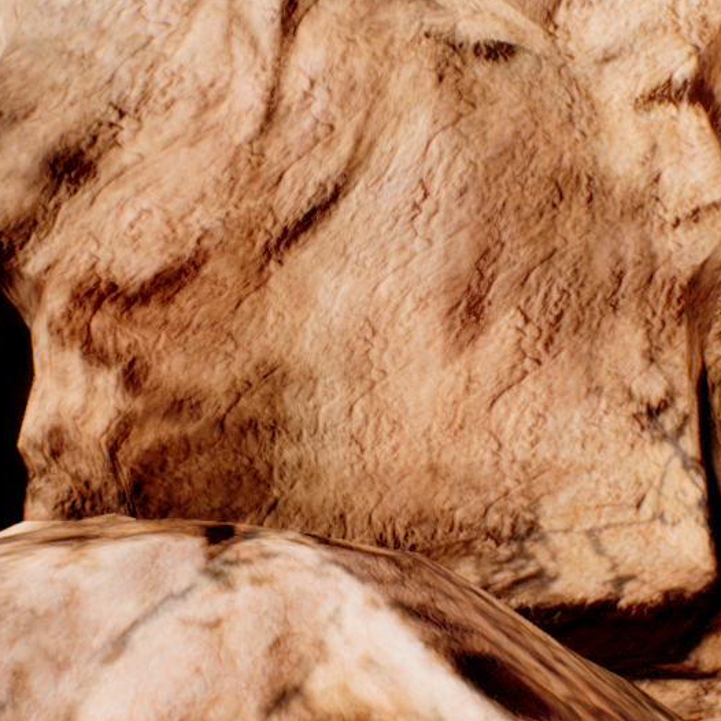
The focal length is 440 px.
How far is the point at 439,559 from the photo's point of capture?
3307 mm

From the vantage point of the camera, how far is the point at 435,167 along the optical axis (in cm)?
277

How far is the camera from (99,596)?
6.91ft

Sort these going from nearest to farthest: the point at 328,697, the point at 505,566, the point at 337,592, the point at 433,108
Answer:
the point at 328,697 < the point at 337,592 < the point at 433,108 < the point at 505,566

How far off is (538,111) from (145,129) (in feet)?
8.81

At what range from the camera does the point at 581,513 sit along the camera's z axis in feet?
10.0

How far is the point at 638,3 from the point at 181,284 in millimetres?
4251

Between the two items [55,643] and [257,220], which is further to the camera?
[257,220]

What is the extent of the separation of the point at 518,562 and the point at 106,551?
273 centimetres

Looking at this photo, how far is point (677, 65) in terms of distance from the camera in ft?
11.8

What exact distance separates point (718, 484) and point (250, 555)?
141 inches

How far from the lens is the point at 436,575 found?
296 centimetres

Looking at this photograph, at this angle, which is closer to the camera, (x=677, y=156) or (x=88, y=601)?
(x=88, y=601)

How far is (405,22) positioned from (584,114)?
153cm

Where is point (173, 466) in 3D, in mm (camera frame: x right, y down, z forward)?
(-1321, 754, 3051)

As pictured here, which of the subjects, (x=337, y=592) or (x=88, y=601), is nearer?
(x=88, y=601)

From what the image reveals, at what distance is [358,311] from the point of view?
9.74 feet

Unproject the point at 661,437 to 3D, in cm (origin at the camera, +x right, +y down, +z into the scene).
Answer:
(219, 57, 321)

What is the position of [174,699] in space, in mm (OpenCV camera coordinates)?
(-745, 1361, 1703)

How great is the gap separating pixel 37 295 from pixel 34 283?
0.33 ft

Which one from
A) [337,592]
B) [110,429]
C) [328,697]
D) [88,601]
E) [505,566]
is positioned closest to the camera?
[328,697]

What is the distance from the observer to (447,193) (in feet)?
9.07

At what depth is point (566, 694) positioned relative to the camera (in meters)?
2.44
